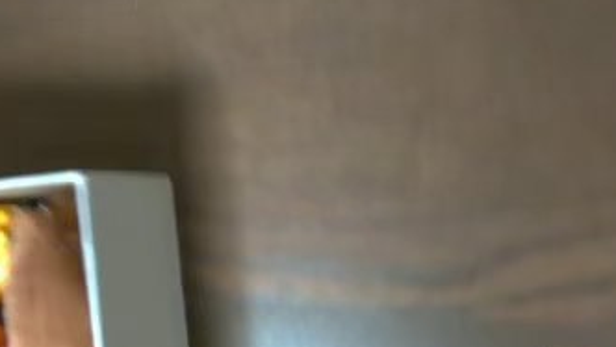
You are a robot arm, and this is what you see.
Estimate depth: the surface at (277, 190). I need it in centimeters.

34.9cm

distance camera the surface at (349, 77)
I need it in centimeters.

34.6cm

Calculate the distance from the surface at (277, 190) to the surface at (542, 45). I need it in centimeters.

16.2cm

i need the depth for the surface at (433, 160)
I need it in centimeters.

33.6cm

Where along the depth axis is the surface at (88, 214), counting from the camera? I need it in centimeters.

25.8cm

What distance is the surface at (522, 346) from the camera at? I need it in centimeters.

32.5cm

